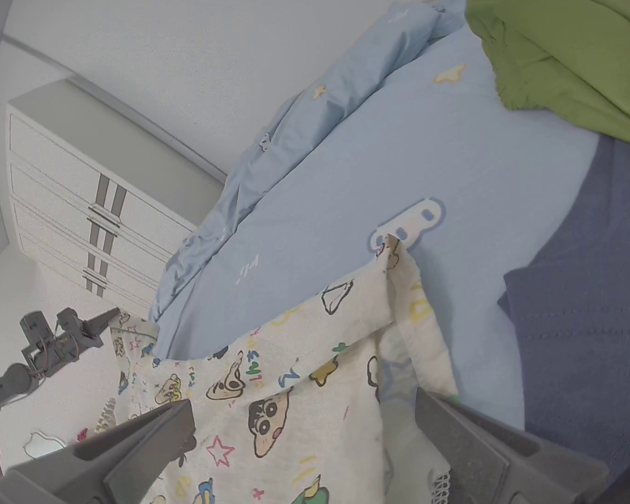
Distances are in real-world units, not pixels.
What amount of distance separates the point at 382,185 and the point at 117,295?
2417 millimetres

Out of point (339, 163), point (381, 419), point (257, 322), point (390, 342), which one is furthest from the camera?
point (339, 163)

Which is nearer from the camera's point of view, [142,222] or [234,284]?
[234,284]

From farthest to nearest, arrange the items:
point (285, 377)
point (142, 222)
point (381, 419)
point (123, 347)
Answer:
1. point (142, 222)
2. point (123, 347)
3. point (285, 377)
4. point (381, 419)

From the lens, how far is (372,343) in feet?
0.35

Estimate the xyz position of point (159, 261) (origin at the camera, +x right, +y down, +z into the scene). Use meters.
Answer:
(-1.051, 0.038, 1.439)

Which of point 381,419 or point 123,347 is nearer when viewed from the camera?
point 381,419

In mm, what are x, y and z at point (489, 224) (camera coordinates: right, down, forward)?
(85, -16, 104)

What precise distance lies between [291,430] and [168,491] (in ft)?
0.63

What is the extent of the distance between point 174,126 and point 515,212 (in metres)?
1.78

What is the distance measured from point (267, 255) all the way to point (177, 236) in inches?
50.43

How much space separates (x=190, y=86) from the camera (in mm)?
1179

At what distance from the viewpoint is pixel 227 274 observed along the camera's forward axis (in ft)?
1.27

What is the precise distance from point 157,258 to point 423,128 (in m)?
1.69

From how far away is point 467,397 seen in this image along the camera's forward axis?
69mm

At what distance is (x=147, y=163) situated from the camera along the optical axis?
119.9 cm

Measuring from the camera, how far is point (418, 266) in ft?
0.40

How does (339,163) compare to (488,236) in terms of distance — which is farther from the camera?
(339,163)

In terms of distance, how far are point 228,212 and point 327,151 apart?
0.31m

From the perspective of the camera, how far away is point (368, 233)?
169mm

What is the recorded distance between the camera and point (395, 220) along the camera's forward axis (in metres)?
0.16

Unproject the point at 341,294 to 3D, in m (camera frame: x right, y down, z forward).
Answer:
(0.014, 0.023, 0.127)

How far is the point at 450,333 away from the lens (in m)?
0.09
